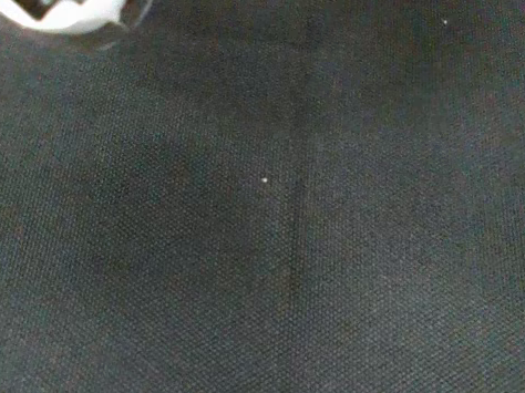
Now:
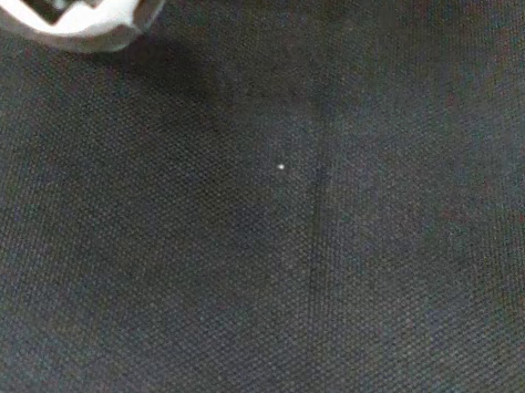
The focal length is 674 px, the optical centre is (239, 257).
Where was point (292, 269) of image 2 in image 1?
[275, 269]
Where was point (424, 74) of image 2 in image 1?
[390, 96]
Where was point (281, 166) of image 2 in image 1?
[265, 179]
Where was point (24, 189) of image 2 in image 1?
[44, 204]
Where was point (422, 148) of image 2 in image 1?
[387, 162]
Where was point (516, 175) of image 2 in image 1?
[469, 184]
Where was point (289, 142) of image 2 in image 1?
[272, 158]
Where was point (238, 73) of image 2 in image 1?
[227, 98]
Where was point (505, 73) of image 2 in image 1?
[461, 94]
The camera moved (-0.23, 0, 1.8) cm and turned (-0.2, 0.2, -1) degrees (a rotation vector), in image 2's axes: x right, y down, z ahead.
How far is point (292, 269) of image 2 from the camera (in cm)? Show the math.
Same point in image 1: (275, 269)
Lens distortion: small
With the camera's turn undone = (275, 269) rotated by (0.2, -0.2, 1) degrees = (272, 267)
Parallax in x = 272 - 292 = -20 px
Pixels from centre = 272 - 239 = 33 px
Depth = (focal length * move right - pixels from centre * move ahead) / parallax = (674 * (-0.23) - 33 * 1.8) / (-20) = (-155.02 - 59.4) / (-20) = -214.42 / (-20) = 10.7 cm
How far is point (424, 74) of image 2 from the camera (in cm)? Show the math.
Same point in image 1: (390, 96)
Lens distortion: small
With the camera's turn undone = (390, 96) rotated by (0.2, -0.2, 1) degrees = (390, 96)
Parallax in x = 390 - 424 = -34 px
Pixels from centre = 390 - 239 = 151 px
Depth = (focal length * move right - pixels from centre * move ahead) / parallax = (674 * (-0.23) - 151 * 1.8) / (-34) = (-155.02 - 271.8) / (-34) = -426.82 / (-34) = 12.6 cm
